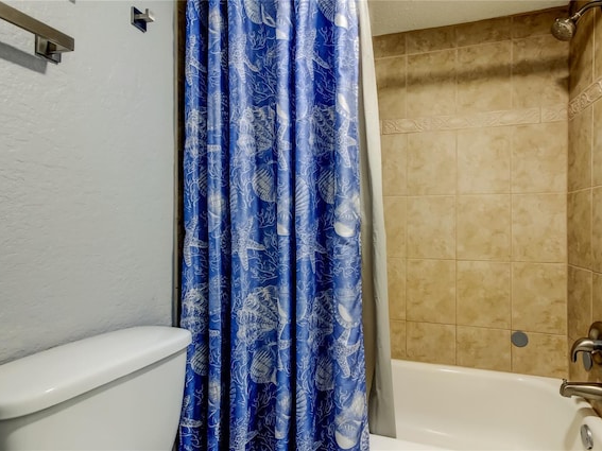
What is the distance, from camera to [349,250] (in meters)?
1.00

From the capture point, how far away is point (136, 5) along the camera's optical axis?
1.06m

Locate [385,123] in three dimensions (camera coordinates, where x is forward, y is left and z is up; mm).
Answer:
(1937, -465, 556)

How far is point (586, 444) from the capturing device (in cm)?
125

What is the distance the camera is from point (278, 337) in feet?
3.45

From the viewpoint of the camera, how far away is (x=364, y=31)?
106 cm

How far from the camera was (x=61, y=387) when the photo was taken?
65 centimetres

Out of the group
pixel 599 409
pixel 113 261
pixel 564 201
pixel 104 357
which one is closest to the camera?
pixel 104 357

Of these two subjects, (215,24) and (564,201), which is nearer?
(215,24)

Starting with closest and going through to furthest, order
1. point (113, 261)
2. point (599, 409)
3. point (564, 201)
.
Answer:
point (113, 261), point (599, 409), point (564, 201)

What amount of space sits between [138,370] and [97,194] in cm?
45

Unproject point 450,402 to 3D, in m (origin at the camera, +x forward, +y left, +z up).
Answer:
(1.73, -0.74, -0.87)

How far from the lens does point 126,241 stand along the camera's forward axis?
1.02 m

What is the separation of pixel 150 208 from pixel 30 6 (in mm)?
538

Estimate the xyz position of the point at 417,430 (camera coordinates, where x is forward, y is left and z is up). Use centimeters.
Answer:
(177, -58, -102)

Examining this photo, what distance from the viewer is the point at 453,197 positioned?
1808mm

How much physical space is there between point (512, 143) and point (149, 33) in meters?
1.62

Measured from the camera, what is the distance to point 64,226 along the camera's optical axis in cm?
85

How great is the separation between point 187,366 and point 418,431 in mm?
1264

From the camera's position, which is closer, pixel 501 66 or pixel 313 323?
pixel 313 323

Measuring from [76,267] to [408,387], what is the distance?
1599 millimetres

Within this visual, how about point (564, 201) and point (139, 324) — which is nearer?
point (139, 324)

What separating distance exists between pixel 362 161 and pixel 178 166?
0.63 meters
